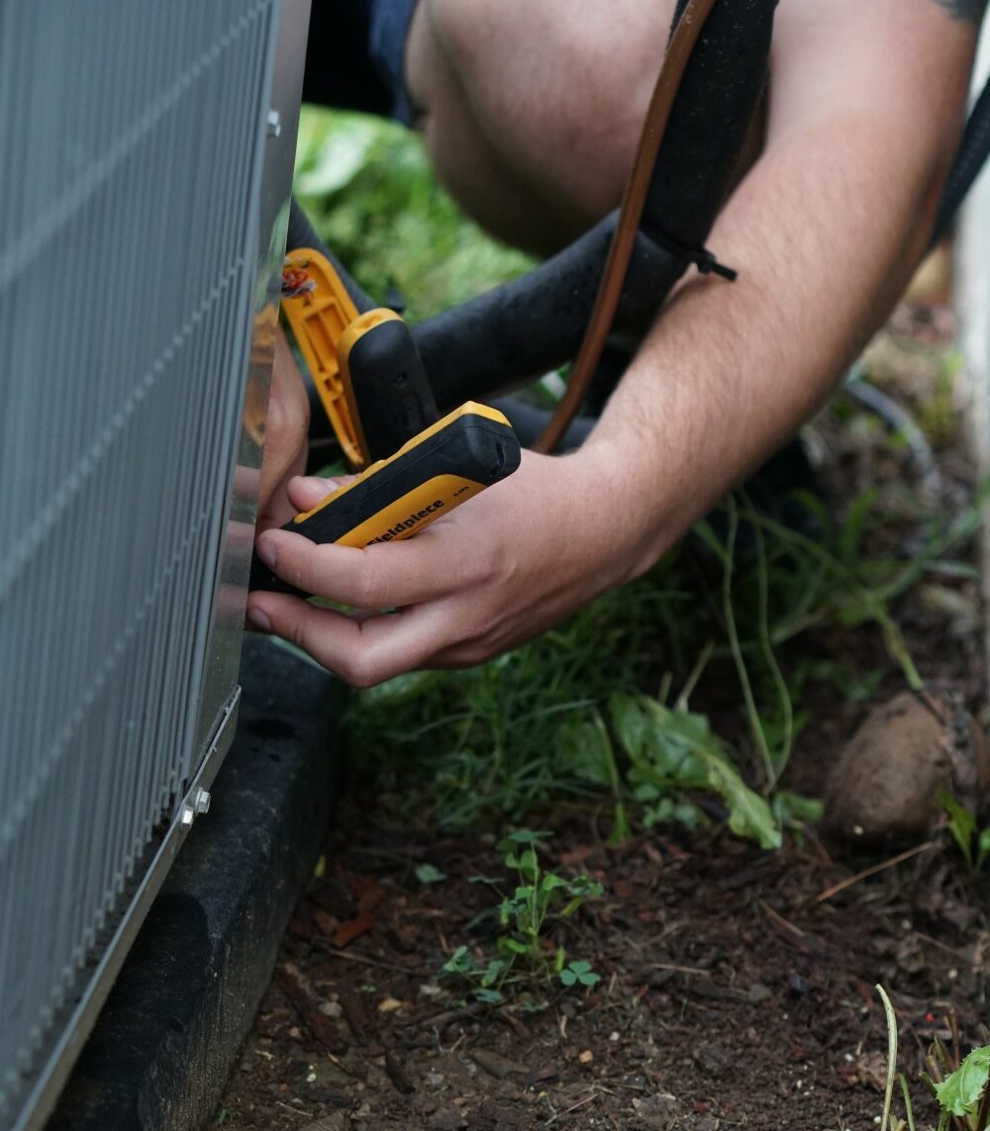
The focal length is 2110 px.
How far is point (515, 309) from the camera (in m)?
1.010
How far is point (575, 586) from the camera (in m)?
0.902
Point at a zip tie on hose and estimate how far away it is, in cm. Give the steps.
Location: (694, 257)
Edge pixels: (643, 234), (738, 277)
Span in the image = sqrt((738 - 643)^2 + (277 - 234)^2) = 104 px
True span ≈ 4.8 cm
Depth = focal length * true span / span in the image = 2110 * 4.8 / 104 = 97.4 cm
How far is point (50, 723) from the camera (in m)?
0.668
